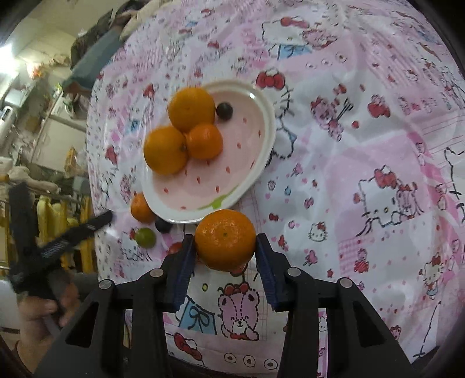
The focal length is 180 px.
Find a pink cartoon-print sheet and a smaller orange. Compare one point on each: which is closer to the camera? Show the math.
Pink cartoon-print sheet: at (357, 194), depth ~ 12.2 cm
Smaller orange: at (204, 141), depth ~ 19.0 cm
Depths: 12.2 < 19.0
Closer to the camera: pink cartoon-print sheet
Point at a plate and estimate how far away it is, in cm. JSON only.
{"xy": [207, 187], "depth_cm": 21.1}
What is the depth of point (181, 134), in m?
0.210
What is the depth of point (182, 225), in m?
0.216
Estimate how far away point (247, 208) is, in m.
0.176
